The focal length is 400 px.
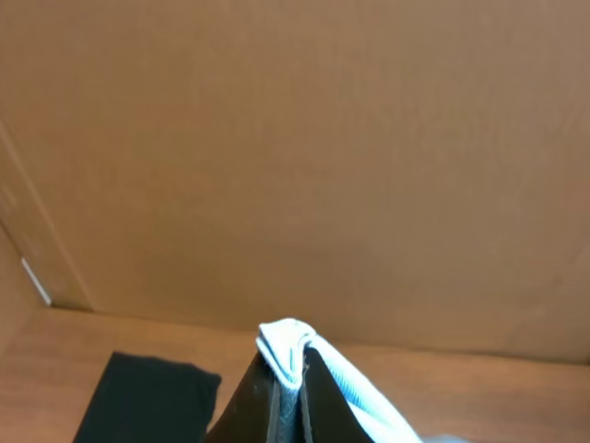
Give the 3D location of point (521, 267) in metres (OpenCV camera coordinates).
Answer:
(0.347, 0.071, 0.609)

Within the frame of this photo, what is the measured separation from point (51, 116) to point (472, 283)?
25.44 inches

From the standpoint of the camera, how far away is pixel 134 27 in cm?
40.5

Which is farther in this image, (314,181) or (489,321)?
(489,321)

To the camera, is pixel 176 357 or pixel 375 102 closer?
pixel 375 102

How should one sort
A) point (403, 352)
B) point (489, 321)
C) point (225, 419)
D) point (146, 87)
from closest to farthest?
1. point (225, 419)
2. point (146, 87)
3. point (489, 321)
4. point (403, 352)

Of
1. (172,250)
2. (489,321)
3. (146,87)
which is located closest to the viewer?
(146,87)

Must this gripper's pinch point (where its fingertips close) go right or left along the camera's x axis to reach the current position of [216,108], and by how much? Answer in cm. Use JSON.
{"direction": "left", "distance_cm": 8.8}

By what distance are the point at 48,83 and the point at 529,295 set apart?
2.470 ft

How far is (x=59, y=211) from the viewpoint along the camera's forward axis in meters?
0.598

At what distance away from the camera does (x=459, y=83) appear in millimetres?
418

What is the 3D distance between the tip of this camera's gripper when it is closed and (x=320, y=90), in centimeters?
38.3

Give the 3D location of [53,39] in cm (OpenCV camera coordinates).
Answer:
(-25.8, -19.4, 42.1)

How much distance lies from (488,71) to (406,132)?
0.101m

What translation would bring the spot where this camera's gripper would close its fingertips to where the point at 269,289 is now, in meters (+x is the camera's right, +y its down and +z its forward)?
(-0.042, 0.083, 0.592)

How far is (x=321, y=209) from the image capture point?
55.3cm

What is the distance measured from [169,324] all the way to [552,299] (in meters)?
0.689

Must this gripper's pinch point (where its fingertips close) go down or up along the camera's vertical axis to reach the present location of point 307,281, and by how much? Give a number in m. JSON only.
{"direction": "down", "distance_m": 0.064}

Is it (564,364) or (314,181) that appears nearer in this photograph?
(314,181)

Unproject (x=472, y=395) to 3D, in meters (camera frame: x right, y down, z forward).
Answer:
(0.317, 0.310, 0.709)

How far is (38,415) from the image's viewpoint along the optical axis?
632mm

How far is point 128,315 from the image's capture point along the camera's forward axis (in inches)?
30.74

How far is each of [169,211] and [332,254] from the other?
0.251 m

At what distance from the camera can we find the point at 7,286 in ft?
2.266

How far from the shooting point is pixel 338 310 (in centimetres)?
71.1

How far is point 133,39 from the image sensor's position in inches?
16.28

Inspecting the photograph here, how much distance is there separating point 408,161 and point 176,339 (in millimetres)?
543
